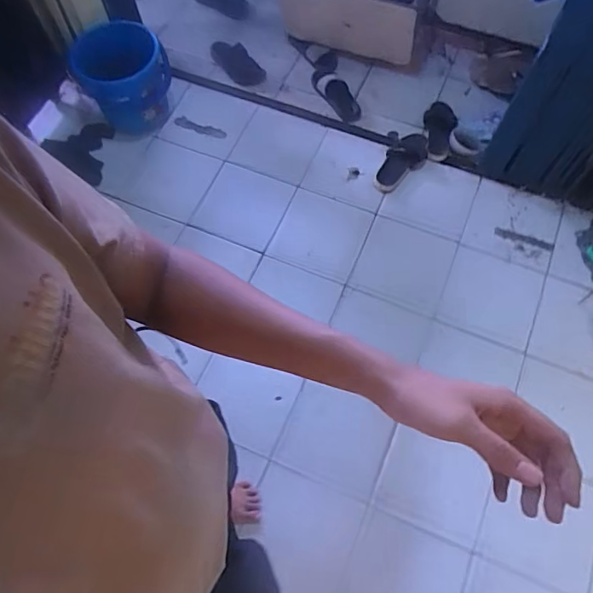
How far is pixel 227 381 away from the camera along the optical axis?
144.6 cm

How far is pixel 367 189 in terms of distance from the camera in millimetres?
1721

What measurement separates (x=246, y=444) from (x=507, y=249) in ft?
3.48

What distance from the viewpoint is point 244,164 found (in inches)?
70.67

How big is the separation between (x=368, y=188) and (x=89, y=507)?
1548mm

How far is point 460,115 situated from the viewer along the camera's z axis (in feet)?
6.04

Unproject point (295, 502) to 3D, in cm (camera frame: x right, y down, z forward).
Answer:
(-0.4, 57.0, 138.8)

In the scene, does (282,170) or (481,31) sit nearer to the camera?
(282,170)

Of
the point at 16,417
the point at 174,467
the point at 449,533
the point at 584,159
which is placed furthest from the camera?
the point at 584,159

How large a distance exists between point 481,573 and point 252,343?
1197mm

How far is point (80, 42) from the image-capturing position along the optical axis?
1.71 m

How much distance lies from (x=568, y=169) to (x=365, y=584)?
56.17 inches

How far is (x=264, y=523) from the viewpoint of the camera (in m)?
1.38

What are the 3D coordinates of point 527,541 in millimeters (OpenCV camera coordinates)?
(619, 655, 1342)

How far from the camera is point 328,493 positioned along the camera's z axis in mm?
1389

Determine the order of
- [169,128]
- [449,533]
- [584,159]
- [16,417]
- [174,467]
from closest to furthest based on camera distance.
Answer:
1. [16,417]
2. [174,467]
3. [449,533]
4. [584,159]
5. [169,128]

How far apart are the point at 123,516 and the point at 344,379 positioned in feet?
0.63

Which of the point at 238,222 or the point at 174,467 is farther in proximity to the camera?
the point at 238,222

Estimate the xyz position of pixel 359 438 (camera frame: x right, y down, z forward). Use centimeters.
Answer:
(17.6, 39.9, 141.1)

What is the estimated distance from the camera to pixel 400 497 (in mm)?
1372

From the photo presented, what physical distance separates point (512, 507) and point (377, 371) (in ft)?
4.00

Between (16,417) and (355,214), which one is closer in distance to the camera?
(16,417)

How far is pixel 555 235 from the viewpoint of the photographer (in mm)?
1675
